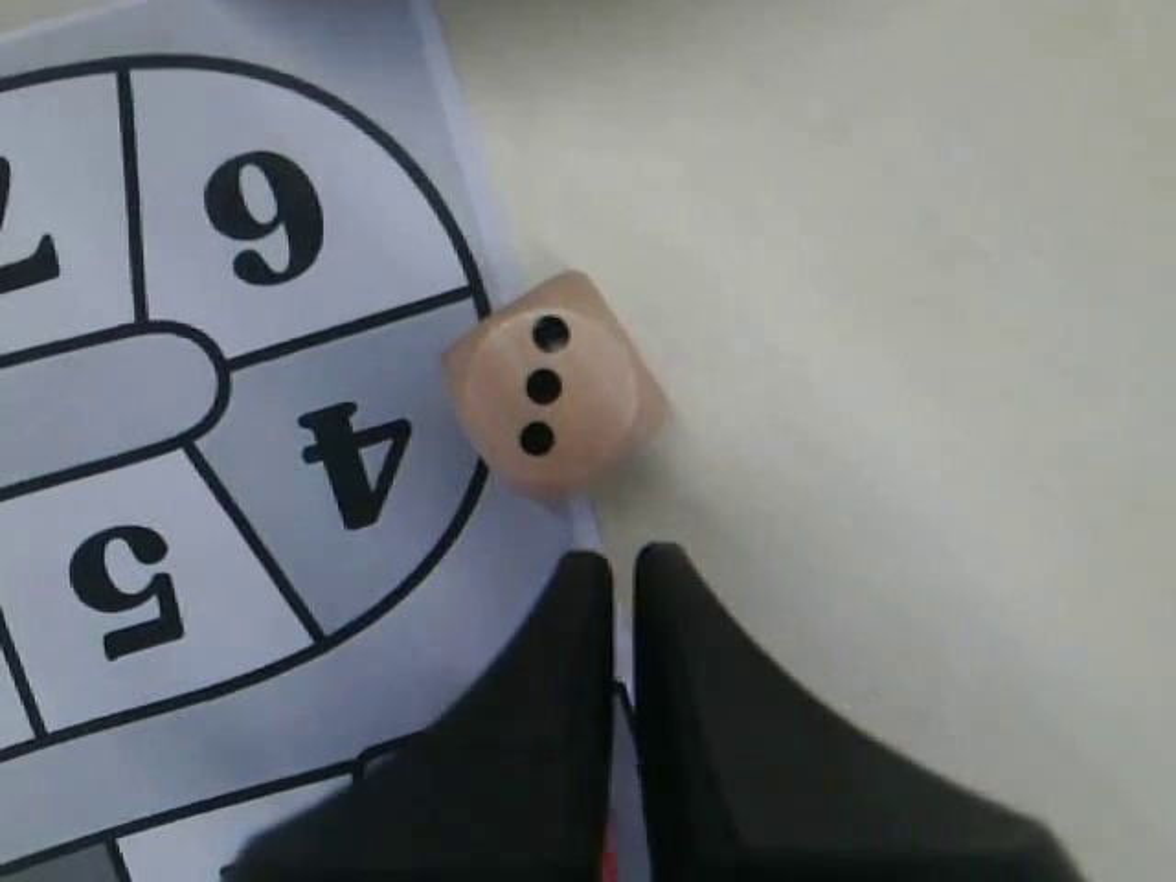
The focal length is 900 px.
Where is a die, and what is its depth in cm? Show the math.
Position in the image: (554, 390)
Edges: (499, 313), (605, 472)
Span in pixels = sqrt((605 - 499)^2 + (472 - 313)^2) = 191 px
Actual span ≈ 2.9 cm
Depth = focal length * actual span / span in pixels = 900 * 2.9 / 191 = 13.7 cm
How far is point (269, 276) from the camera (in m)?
0.16
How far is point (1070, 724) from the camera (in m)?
0.17
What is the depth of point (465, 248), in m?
0.16
